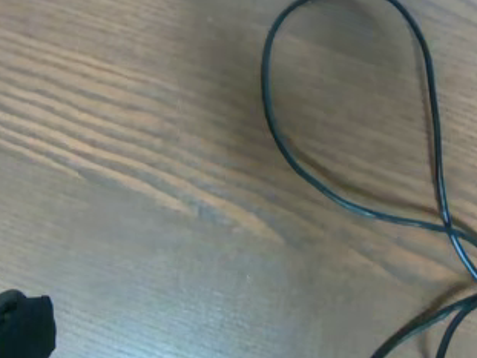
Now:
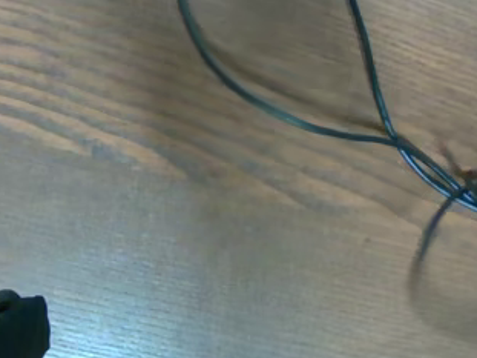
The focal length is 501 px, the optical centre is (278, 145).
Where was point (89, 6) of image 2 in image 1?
[204, 78]
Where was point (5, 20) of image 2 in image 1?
[131, 89]
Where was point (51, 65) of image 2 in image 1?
[167, 130]
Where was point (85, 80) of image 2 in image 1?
[196, 145]
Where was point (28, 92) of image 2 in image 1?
[146, 154]
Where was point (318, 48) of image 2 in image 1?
[415, 122]
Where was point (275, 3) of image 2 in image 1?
[374, 78]
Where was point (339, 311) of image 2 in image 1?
out of view
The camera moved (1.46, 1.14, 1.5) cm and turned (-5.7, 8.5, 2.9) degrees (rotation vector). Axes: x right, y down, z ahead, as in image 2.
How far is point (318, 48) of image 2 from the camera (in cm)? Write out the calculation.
Same point in image 1: (415, 122)
Lens distortion: small
With the camera's turn undone = (415, 122) rotated by (5.7, -8.5, -2.9) degrees = (336, 68)
Parallax in y = 68 - 48 = 20 px
Pixels from centre = 68 - 145 = -77 px
Depth = (focal length * move down - pixels from centre * move ahead) / parallax = (501 * 1.14 - (-77) * 1.5) / 20 = (571.14 - (-115.5)) / 20 = 686.64 / 20 = 34.3 cm
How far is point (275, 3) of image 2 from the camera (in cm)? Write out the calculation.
Same point in image 1: (374, 78)
Lens distortion: small
With the camera's turn undone = (374, 78) rotated by (5.7, -8.5, -2.9) degrees = (295, 25)
Parallax in y = 25 - 3 = 22 px
Pixels from centre = 25 - 145 = -120 px
Depth = (focal length * move down - pixels from centre * move ahead) / parallax = (501 * 1.14 - (-120) * 1.5) / 22 = (571.14 - (-180)) / 22 = 751.14 / 22 = 34.1 cm
